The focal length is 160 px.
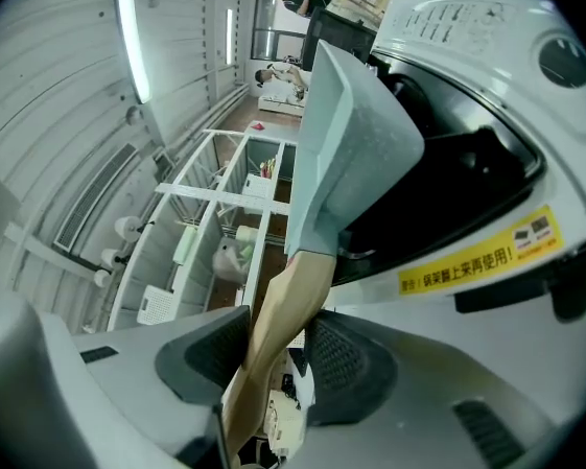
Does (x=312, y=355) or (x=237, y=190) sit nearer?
(x=312, y=355)

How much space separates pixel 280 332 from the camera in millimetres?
79

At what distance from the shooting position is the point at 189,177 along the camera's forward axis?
1249mm

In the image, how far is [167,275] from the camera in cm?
118.5

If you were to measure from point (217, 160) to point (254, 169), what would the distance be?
19.60 inches

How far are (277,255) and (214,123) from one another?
9.039 ft

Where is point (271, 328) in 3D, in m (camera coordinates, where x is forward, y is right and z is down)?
(0.078, -0.011, 0.050)

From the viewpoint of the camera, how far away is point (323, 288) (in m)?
0.084

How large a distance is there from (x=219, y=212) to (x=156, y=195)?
1152 millimetres

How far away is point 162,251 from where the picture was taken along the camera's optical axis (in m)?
1.071

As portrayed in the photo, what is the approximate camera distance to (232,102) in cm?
279.2

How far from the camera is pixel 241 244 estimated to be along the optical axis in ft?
3.290

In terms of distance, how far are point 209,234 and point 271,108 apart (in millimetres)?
3545

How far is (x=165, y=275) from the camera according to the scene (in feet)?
3.771

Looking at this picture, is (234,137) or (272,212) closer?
(272,212)

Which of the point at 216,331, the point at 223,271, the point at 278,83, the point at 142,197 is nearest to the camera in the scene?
the point at 216,331

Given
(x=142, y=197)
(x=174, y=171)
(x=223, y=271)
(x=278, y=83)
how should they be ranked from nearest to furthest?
(x=223, y=271)
(x=142, y=197)
(x=174, y=171)
(x=278, y=83)

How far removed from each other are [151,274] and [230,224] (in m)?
0.852

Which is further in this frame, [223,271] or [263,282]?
[263,282]

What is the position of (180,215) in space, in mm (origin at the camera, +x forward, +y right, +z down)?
(1254, -1043, -170)

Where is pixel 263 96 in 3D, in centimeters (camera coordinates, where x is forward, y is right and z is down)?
(287.0, -61.3, -316.3)

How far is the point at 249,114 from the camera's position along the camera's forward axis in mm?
2987

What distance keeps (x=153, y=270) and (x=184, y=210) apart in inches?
24.57
